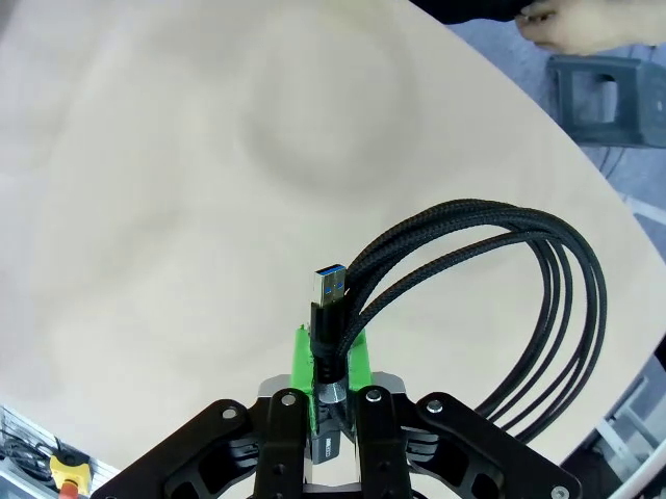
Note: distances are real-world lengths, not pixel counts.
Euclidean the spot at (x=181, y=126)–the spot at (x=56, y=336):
25.0 centimetres
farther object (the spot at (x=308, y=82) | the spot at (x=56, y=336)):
The spot at (x=56, y=336)
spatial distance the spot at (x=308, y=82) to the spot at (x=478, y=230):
18.7 centimetres
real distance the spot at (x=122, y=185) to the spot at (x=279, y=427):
25.6 centimetres
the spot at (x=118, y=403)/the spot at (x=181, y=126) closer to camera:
The spot at (x=181, y=126)
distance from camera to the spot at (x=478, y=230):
31.1 centimetres
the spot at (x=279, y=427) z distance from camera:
9.4 centimetres
